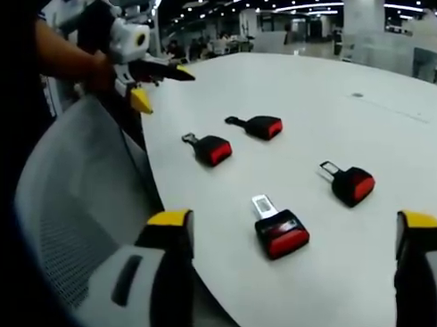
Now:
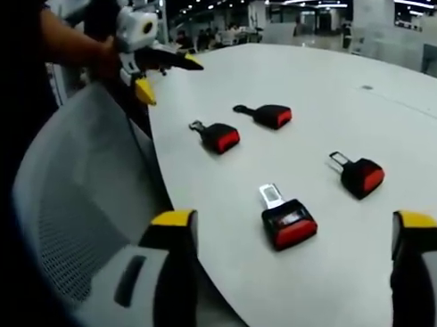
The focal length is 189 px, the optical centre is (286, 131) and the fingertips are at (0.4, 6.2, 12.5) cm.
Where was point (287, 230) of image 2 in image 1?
[281, 240]
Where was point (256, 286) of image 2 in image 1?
[252, 294]
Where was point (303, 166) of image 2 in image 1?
[295, 176]
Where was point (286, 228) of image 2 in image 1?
[279, 238]
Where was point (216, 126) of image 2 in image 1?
[208, 138]
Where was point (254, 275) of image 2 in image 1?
[250, 283]
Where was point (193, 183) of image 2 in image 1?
[187, 194]
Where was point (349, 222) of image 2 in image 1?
[341, 230]
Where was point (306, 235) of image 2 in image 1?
[299, 244]
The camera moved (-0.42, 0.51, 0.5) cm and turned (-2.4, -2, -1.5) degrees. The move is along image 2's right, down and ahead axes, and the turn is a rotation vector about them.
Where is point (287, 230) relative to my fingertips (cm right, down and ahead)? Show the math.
Same point in image 1: (281, 240)
Lens distortion: too large to triangulate
Estimated depth ≈ 16.5 cm
Right of the camera ≈ 0.1 cm
Down from the camera ≈ 9.6 cm
From the fingertips = (right, down, depth) − fingertips = (0.1, 9.6, 16.5) − (0.4, 6.2, 12.5) = (-0.3, 3.4, 4.0) cm
Between the fingers? no
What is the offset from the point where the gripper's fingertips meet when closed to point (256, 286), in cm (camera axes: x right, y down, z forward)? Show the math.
Same point in image 1: (252, 294)
Lens distortion: too large to triangulate
Estimated depth ≈ 13.3 cm
Right of the camera ≈ -2.9 cm
Down from the camera ≈ 14.8 cm
From the fingertips = (right, down, depth) − fingertips = (-2.9, 14.8, 13.3) − (0.4, 6.2, 12.5) = (-3.3, 8.6, 0.8) cm
Between the fingers? no
